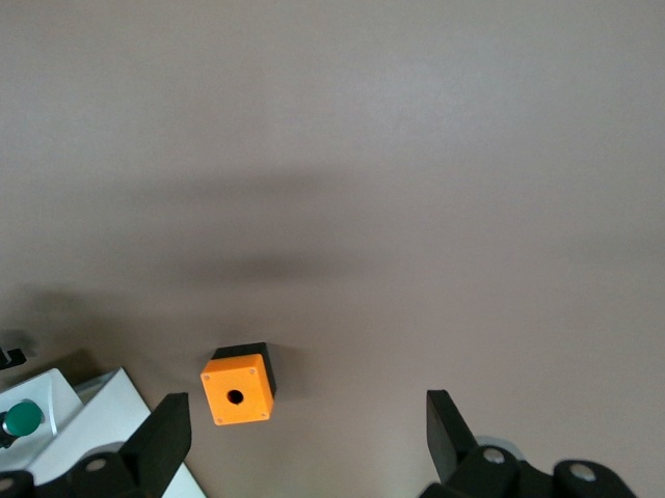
tool tip to the orange box at (239, 381), distance please
I need it in mm. Use a full sentence. Measured at the fingertips, my distance to the orange box at (239, 381) is 365 mm.
tool tip to the tiny green-capped push button at (24, 417), distance please
I need it in mm. Use a full sentence. Measured at the fingertips, my distance to the tiny green-capped push button at (24, 417) is 443 mm.
